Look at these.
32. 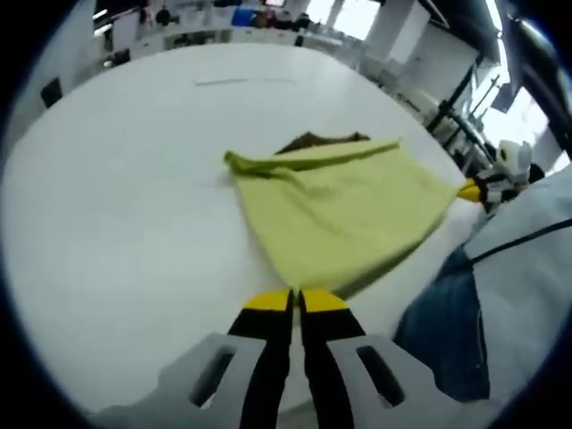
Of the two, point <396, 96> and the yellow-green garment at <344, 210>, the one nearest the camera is the yellow-green garment at <344, 210>.
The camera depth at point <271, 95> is 35.6 cm.
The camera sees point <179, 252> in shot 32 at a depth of 15.7 cm.
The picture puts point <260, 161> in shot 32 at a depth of 21.3 cm.
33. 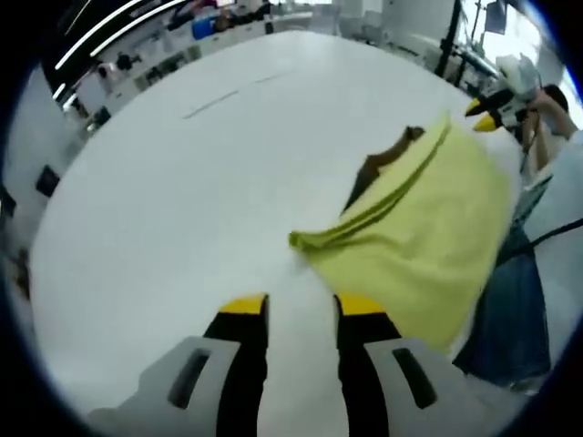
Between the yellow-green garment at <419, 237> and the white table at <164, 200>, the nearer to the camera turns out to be the yellow-green garment.
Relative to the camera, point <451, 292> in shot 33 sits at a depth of 14.3 cm.
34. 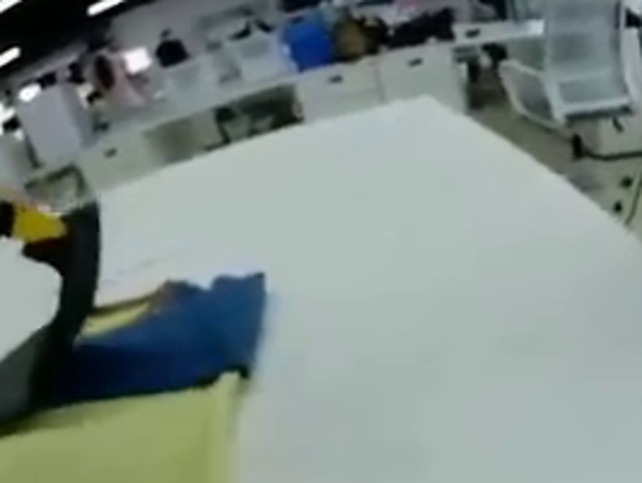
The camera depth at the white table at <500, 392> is 30.2 cm.
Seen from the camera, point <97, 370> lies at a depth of 43.6 cm.
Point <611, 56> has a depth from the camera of 189.2 cm.
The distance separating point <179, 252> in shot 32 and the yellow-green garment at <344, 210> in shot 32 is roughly 18.8 cm.
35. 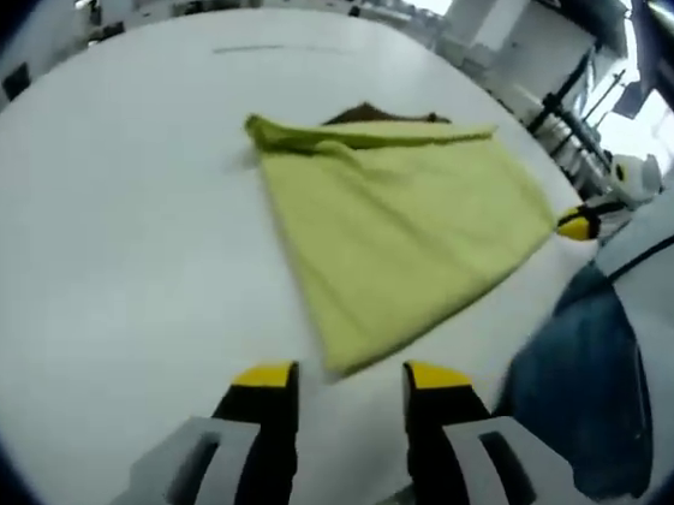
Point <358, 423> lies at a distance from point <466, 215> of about 19.1 cm.
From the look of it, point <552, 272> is 22.5 cm from the camera.
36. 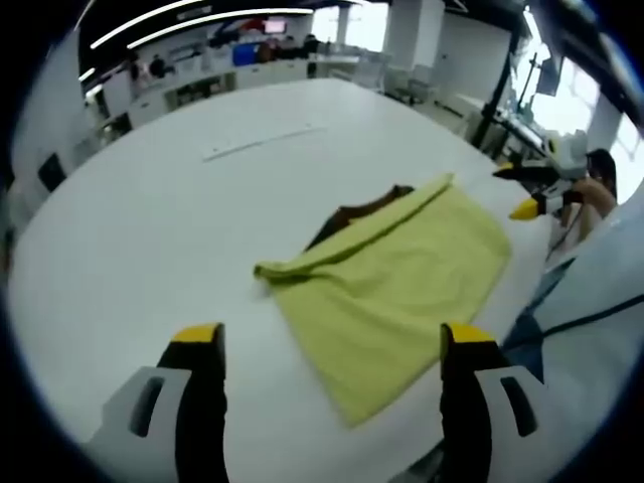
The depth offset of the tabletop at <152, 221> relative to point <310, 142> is -16.4 cm.
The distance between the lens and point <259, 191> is 31.5 cm.
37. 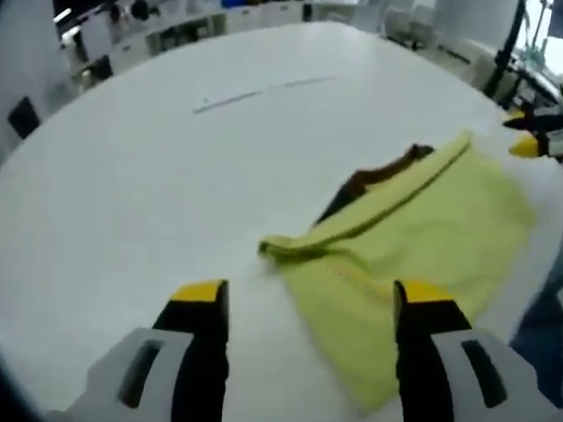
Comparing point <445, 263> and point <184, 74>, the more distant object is point <184, 74>.
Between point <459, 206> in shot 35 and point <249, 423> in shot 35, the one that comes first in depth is point <249, 423> in shot 35.
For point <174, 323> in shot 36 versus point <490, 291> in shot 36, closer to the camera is point <174, 323> in shot 36.
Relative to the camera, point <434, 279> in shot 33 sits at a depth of 15.2 cm.
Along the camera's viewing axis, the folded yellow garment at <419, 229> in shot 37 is 21.3 cm out.
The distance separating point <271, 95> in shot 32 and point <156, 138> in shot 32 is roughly 25.2 cm.
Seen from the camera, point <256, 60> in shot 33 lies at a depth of 45.3 cm.
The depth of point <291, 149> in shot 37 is 30.2 cm.
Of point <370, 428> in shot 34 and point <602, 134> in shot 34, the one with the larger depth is point <602, 134> in shot 34.
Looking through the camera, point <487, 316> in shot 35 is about 17.0 cm away.
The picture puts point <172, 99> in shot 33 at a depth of 38.9 cm.
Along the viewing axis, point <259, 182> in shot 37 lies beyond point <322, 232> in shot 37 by 6.6 cm.
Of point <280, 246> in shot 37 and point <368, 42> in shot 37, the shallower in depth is point <280, 246> in shot 37.
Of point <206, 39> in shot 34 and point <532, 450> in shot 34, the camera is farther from point <206, 39> in shot 34.
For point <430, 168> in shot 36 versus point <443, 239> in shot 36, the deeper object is point <430, 168> in shot 36.
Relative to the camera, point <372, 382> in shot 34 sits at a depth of 34.1 cm.
